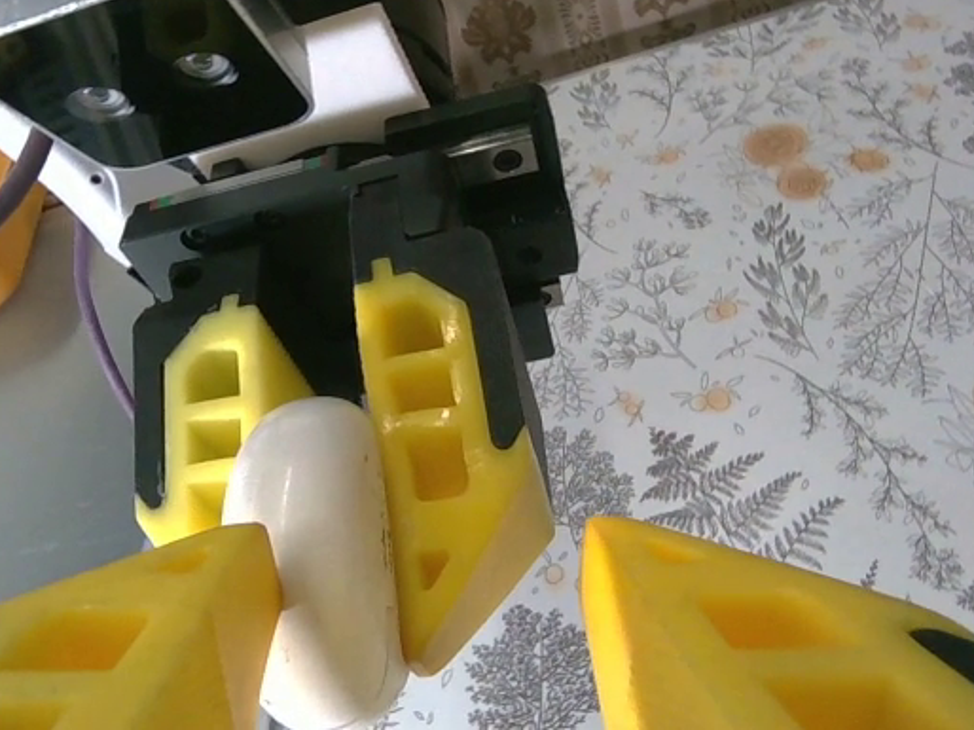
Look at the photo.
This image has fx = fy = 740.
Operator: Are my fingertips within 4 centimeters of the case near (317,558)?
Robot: yes
